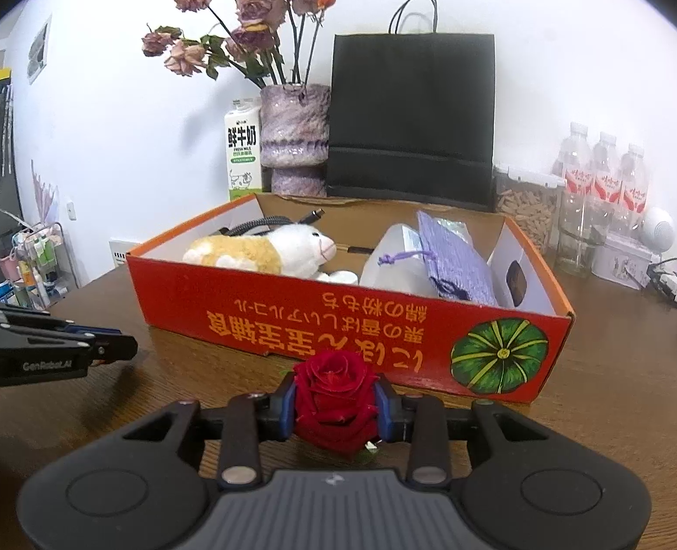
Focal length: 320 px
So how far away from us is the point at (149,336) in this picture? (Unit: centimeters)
Depth: 24.9 cm.
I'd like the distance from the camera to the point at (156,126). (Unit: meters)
Estimated at 0.757 m.
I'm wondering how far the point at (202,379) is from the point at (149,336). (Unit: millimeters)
Approximately 87 mm.
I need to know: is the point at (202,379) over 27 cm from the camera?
No
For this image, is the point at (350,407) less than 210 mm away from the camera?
Yes
